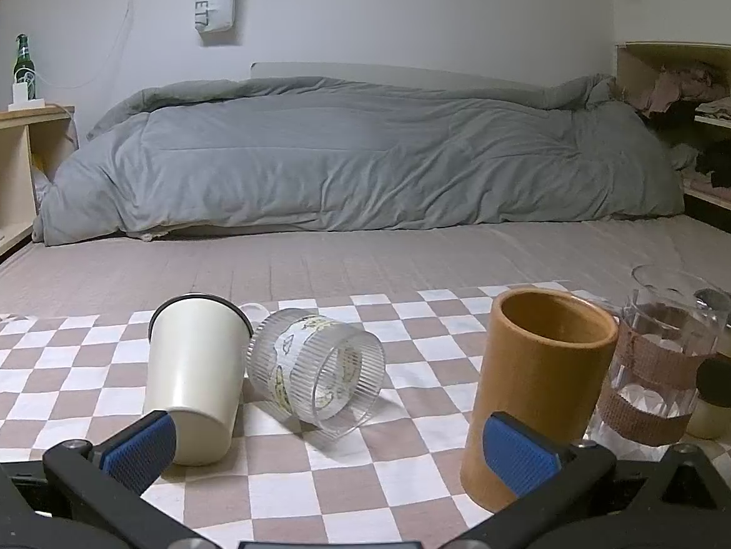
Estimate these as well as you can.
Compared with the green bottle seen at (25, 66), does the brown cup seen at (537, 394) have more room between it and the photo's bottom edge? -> No.
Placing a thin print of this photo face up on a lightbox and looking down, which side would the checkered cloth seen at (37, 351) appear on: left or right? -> Left.
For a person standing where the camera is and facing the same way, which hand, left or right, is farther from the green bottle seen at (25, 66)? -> Right.
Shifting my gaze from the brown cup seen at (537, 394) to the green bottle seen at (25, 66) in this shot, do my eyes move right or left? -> Left.
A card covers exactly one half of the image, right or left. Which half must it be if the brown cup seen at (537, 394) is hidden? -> Right.
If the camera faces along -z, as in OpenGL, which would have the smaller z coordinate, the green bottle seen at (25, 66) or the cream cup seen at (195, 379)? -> The green bottle.
